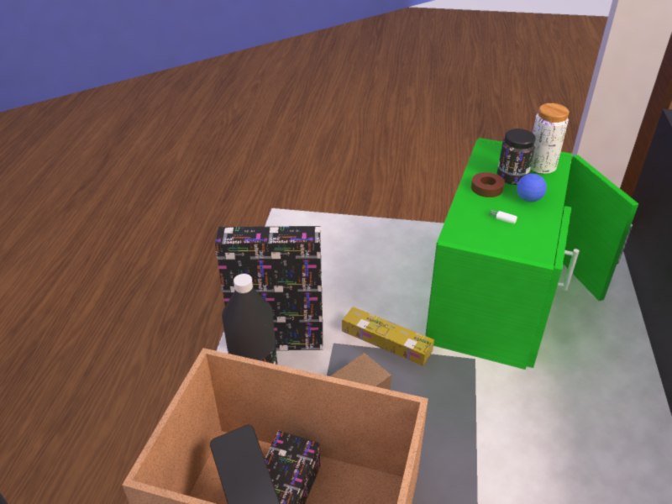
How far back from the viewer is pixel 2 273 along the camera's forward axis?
8.649ft

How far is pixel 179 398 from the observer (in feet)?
3.294

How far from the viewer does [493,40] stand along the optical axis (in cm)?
446.8

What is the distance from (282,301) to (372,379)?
0.760 feet

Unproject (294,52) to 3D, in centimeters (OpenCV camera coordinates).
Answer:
(-27.8, -133.4, 433.2)

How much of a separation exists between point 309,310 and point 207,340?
115.1 centimetres

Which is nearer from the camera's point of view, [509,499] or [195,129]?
[509,499]

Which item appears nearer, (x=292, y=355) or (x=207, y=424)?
(x=207, y=424)

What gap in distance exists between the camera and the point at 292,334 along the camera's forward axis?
52.68 inches

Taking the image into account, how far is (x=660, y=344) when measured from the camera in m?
1.323

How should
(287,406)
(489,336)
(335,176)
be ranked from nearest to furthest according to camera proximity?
(287,406) → (489,336) → (335,176)

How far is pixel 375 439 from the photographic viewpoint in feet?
3.579

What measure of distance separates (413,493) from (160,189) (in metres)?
2.323

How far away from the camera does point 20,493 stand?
189.1 cm

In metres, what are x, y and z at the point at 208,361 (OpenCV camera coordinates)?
(-0.213, 0.184, 1.086)

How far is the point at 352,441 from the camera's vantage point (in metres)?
1.114

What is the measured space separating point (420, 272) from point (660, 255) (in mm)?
520

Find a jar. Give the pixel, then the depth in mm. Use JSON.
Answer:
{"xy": [548, 137], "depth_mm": 1328}
